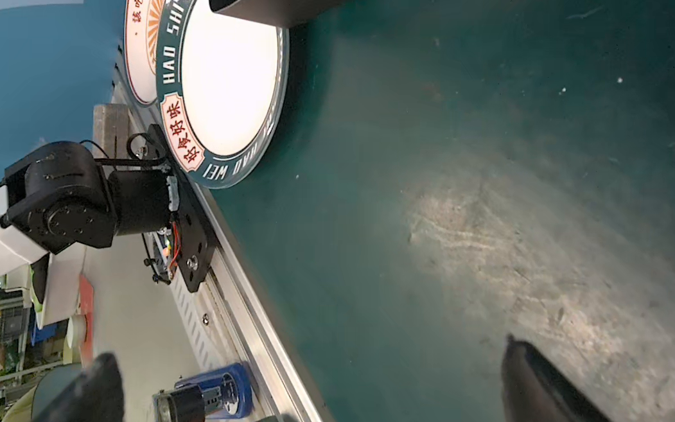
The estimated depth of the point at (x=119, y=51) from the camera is 0.64 meters.
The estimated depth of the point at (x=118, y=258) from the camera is 0.66 meters.
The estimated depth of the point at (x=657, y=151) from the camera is 0.16 meters.
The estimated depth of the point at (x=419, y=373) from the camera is 0.25 meters.
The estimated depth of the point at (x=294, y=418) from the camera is 0.33 meters.
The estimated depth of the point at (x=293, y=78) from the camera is 0.30 meters.
